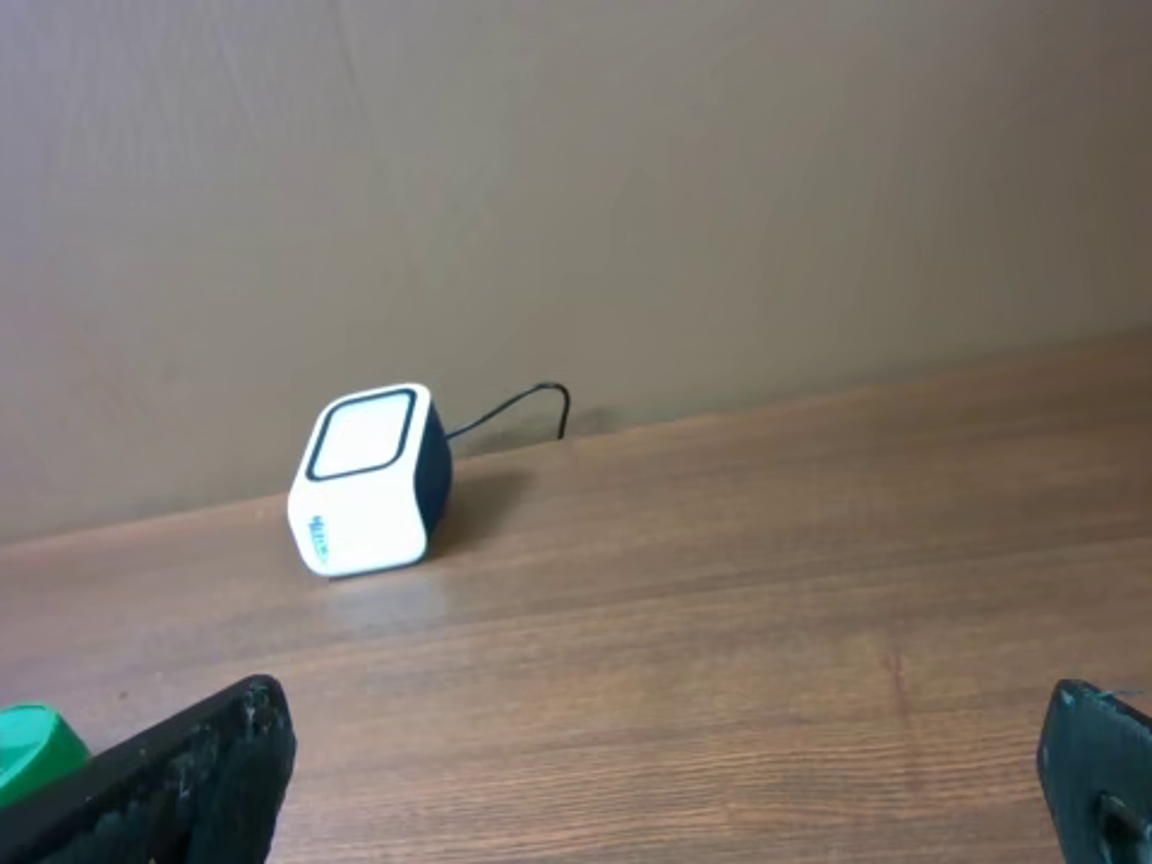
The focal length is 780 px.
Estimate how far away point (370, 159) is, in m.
0.58
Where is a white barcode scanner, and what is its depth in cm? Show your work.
Position in the image: (373, 478)
Edge pixels: (289, 496), (449, 465)
Span in the image = √((449 - 289)² + (496 - 465)²) = 163 px
True span ≈ 10.9 cm
Depth = focal length · true span / span in the image = 780 · 10.9 / 163 = 52.2 cm
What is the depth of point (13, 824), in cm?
6.0
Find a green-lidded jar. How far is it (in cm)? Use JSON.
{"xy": [15, 747], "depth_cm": 29.4}
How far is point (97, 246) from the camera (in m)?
0.61
